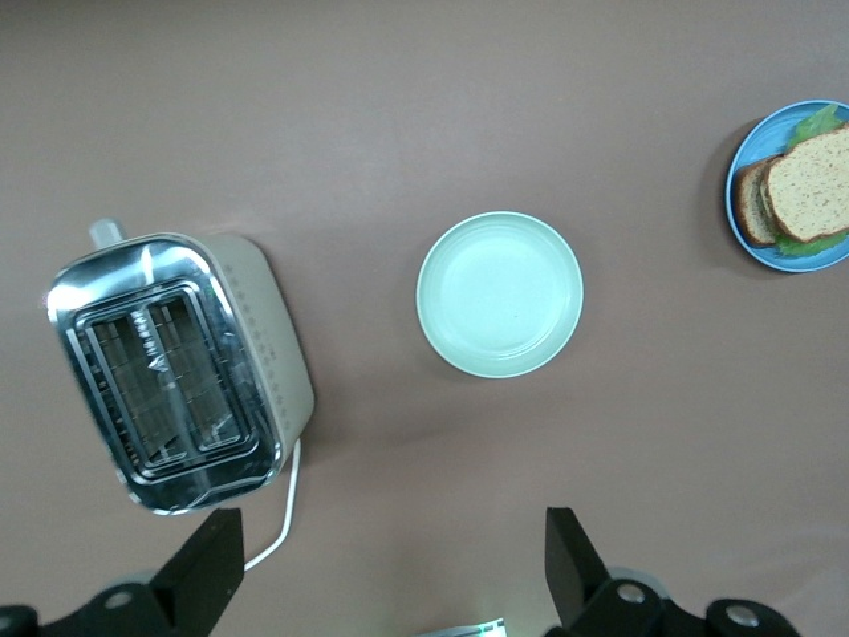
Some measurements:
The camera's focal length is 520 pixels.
**Question:** Compute the distance between the fingertips and the toaster at column 173, row 324. I need it in centimeters. Answer in a sentence.
**Answer:** From the end effector fingertips to the toaster at column 173, row 324 it is 36.7 centimetres.

